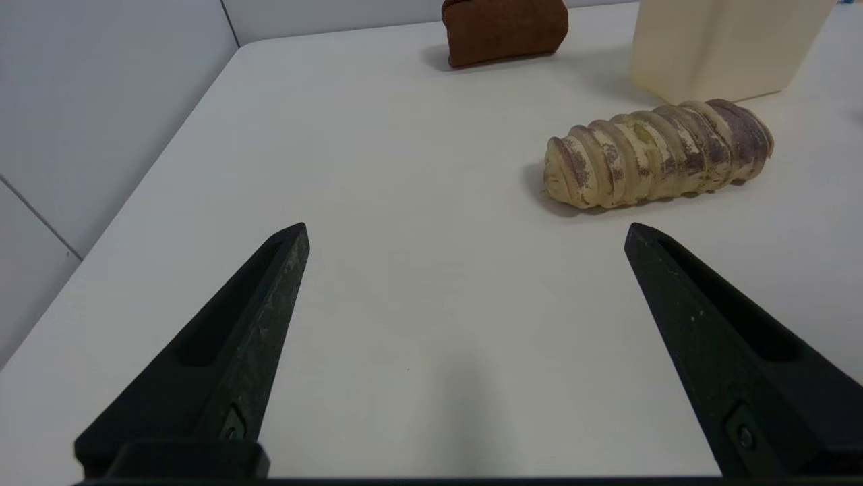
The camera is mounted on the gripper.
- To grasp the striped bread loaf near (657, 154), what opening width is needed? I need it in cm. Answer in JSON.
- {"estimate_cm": 6.3}
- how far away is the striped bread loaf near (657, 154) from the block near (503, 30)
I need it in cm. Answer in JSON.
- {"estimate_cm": 24.6}
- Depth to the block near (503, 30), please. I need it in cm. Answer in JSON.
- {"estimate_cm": 44.2}
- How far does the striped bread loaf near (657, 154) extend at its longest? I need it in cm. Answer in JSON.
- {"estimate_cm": 15.0}
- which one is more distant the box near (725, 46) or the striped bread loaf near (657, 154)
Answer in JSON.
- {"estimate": "box"}
